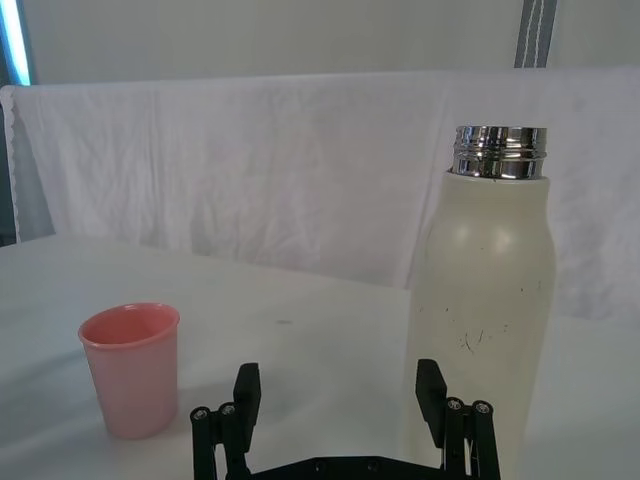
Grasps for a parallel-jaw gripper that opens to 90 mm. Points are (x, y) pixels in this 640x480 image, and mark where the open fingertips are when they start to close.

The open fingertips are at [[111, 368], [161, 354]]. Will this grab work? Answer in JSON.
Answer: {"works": false, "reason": "too_narrow"}

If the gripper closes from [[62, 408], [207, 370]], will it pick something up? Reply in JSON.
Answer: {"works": false, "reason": "slips"}

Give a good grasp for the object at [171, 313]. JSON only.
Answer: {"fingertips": [[67, 372], [196, 343]]}

